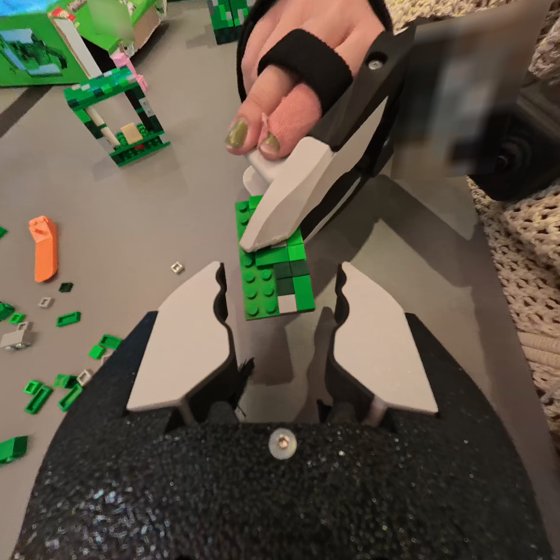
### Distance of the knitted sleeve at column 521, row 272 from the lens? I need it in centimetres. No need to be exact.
About 15 cm.

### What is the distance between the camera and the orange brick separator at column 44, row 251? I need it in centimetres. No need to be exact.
About 21 cm.

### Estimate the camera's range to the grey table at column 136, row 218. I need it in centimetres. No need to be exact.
About 23 cm.

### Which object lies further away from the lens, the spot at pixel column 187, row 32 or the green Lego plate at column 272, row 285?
The spot at pixel column 187, row 32.

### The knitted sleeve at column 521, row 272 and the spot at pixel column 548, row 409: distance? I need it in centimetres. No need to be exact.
About 8 cm.

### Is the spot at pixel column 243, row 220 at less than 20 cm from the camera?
Yes.

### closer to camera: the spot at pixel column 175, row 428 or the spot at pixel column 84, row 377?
The spot at pixel column 175, row 428.

